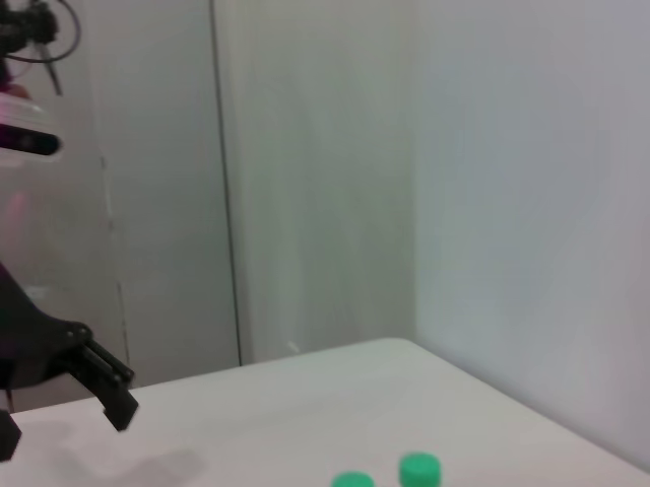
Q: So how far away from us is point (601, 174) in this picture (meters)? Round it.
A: Approx. 0.52 meters.
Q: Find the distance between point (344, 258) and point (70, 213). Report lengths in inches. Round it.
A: Approx. 27 inches.
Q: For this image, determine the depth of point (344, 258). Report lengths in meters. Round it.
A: Approx. 1.06 meters.
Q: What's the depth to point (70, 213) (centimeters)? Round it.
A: Approx. 136 centimeters.
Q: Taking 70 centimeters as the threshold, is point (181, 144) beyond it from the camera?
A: Yes.
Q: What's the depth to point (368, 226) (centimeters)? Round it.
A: Approx. 97 centimeters.
